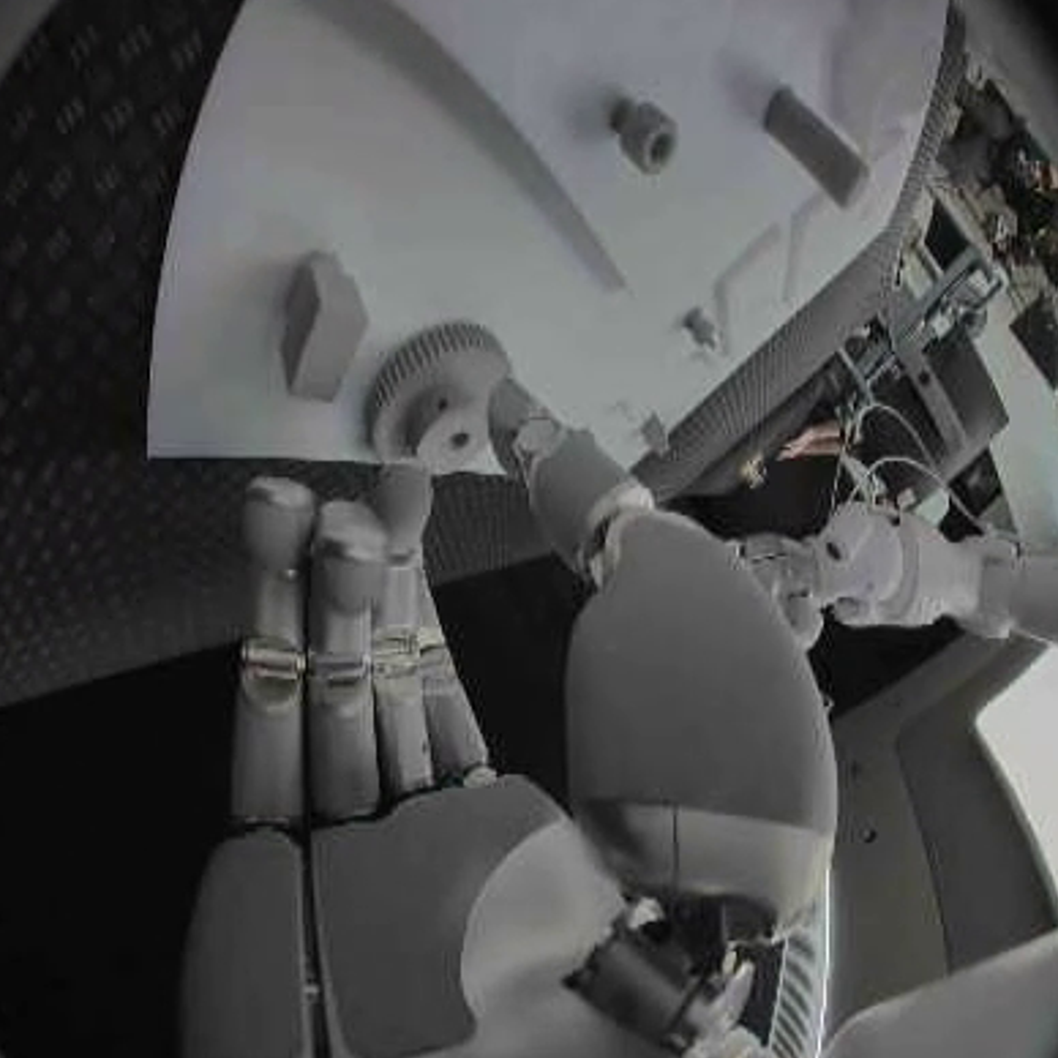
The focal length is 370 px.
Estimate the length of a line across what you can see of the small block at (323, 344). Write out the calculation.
Real span ≈ 3.0 cm
Opposite edges: (319, 399), (330, 255)
Apparent span = √((330 − 319)² + (399 − 255)²) = 144 px
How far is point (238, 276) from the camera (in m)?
0.068
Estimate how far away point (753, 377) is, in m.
0.356
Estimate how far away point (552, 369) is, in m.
0.169
